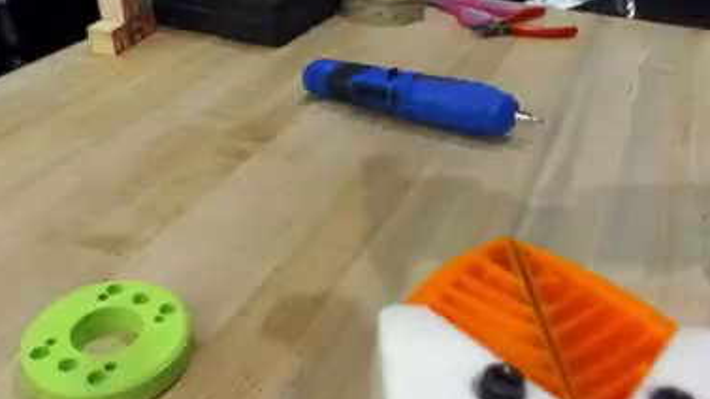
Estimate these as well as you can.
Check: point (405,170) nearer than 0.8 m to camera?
Yes.
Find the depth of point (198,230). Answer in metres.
About 0.483 m.
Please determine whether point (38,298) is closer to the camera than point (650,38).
Yes.
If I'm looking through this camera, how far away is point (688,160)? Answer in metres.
About 0.589 m.
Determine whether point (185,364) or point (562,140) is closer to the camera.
Point (185,364).
